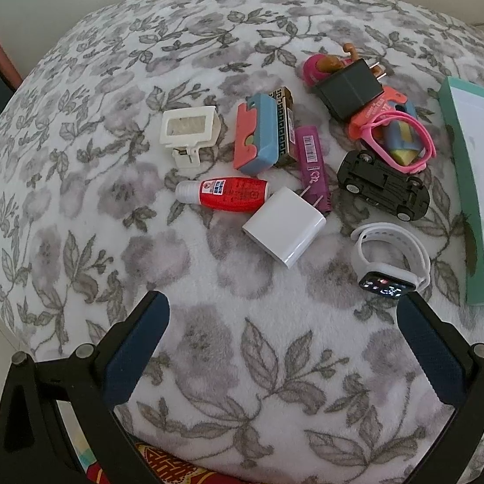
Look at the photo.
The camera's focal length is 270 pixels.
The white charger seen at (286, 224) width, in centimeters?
around 4.0 cm

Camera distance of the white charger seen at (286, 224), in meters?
around 0.177 m

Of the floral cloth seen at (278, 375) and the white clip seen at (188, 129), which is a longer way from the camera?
the white clip

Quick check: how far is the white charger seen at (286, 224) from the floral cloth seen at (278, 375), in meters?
around 0.106 m

